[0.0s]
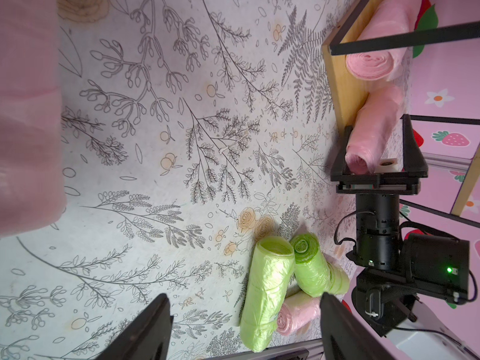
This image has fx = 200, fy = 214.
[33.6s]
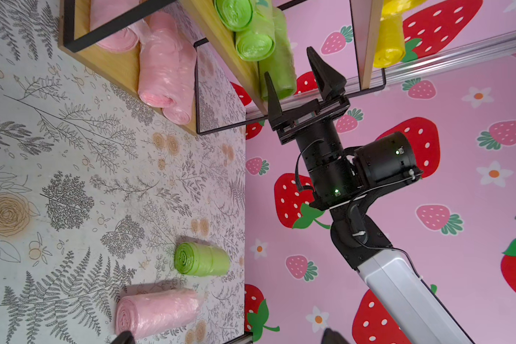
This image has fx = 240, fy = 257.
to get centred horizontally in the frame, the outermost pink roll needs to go right.
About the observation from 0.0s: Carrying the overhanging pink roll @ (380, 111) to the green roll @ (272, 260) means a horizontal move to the left in the frame.
